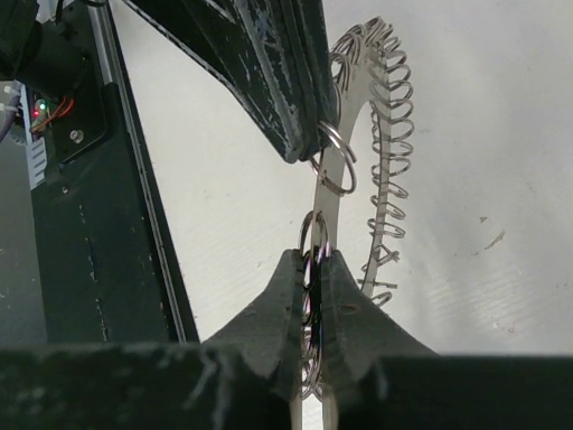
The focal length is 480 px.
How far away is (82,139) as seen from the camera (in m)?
0.498

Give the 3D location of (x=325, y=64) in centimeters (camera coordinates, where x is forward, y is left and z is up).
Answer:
(11.6, -0.9, 3.7)

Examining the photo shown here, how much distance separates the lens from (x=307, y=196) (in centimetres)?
37.6

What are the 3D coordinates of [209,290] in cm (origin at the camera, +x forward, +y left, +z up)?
(39.4, 6.1, -6.0)

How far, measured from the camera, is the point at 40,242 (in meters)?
0.495

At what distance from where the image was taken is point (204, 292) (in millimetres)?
397

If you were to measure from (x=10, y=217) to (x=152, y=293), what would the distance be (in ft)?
0.713

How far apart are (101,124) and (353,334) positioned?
466 millimetres

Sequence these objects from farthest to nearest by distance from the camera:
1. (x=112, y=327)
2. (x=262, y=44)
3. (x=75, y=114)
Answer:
(x=75, y=114)
(x=112, y=327)
(x=262, y=44)

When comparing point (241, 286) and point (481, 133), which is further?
point (241, 286)

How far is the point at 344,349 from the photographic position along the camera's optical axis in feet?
0.244

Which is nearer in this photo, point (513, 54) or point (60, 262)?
point (513, 54)

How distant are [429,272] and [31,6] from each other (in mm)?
428

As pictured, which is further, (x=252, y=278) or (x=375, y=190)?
(x=252, y=278)

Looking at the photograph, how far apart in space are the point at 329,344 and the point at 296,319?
0.013 metres

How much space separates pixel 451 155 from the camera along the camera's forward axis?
1.093 ft

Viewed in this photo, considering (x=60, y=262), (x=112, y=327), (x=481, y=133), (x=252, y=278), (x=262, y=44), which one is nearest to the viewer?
(x=262, y=44)

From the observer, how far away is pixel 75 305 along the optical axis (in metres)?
0.454

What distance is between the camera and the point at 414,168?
1.124 ft

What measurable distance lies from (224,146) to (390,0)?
0.606ft

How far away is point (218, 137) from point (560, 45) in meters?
0.277

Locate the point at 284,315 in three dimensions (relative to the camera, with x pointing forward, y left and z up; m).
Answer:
(0.092, 0.000, -0.019)

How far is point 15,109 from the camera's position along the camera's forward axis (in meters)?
0.568
